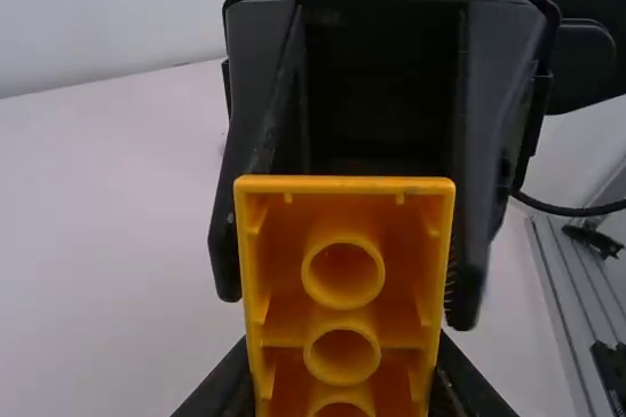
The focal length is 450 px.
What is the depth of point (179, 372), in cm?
29.6
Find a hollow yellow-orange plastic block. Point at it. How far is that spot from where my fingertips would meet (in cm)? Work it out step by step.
Where the fingertips would meet: pixel (341, 354), depth ≈ 9.5 cm
Hollow yellow-orange plastic block: pixel (346, 253), depth ≈ 7.5 cm
Ahead = object depth - fingertip depth = 7.5 - 9.5 = -2.0 cm
Right of the fingertips ≈ 0.1 cm
Down from the fingertips ≈ -2.4 cm
Total distance = √(ahead² + right² + down²) = √((-2.0)² + 0.1² + (-2.4)²) = 3.1 cm
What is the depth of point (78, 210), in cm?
37.2
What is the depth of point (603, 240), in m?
0.770
